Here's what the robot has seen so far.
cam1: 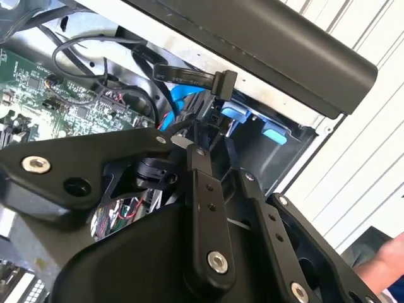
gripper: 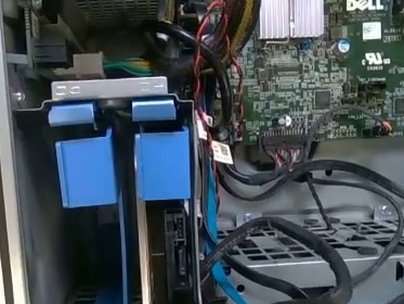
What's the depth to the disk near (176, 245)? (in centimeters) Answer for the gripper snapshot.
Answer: Around 17.2 centimeters.
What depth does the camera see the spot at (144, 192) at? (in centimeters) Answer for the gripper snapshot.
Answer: Approximately 16.4 centimeters.
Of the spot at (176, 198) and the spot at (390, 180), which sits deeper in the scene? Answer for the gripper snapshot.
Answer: I think the spot at (390, 180).
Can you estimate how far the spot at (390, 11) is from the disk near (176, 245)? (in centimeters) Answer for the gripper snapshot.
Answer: It's about 24.7 centimeters.
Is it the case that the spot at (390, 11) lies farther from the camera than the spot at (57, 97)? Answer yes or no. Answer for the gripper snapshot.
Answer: Yes
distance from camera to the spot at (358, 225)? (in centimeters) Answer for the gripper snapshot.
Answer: About 31.5 centimeters from the camera.
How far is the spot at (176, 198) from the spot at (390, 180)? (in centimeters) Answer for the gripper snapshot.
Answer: Around 22.4 centimeters, point to point.
